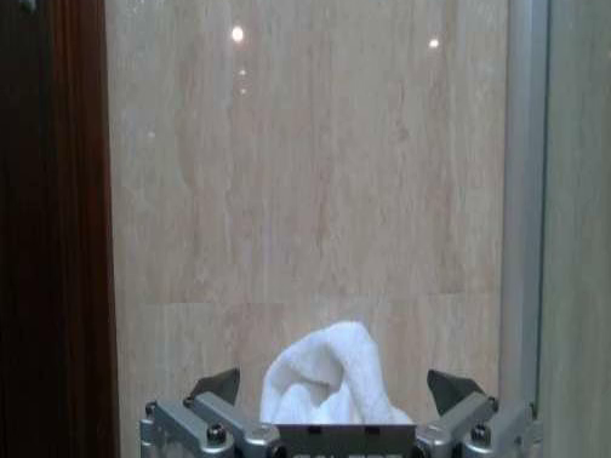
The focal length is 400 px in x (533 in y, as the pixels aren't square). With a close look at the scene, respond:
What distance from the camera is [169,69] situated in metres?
0.473

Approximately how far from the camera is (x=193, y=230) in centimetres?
47.9

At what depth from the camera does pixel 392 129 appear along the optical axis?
1.651ft

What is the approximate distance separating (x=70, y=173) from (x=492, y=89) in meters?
0.526

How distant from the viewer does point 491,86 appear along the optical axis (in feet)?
1.691

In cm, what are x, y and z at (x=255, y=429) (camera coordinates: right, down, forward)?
(-1.7, 5.2, 13.2)

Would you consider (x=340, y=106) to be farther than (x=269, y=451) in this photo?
Yes

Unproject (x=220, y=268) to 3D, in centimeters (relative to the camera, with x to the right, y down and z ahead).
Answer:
(-10.6, 3.7, 48.3)

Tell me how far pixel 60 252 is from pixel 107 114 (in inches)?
5.13

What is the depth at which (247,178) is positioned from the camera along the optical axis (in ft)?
1.592

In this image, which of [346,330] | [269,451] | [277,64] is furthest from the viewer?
[277,64]

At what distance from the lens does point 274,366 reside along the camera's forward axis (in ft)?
1.489

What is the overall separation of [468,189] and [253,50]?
0.307 meters

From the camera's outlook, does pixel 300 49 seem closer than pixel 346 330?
No

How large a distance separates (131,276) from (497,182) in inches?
18.86

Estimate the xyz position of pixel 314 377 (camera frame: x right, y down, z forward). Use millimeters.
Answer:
(10, 127, 437)

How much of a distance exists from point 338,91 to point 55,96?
0.326 m

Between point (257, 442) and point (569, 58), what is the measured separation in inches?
21.32

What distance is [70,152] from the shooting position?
0.442 m

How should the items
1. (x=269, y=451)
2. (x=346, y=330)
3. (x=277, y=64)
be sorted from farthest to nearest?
(x=277, y=64), (x=346, y=330), (x=269, y=451)

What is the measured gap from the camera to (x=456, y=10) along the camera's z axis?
508mm

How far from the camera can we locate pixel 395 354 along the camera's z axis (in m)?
0.507

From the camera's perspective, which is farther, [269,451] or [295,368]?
[295,368]
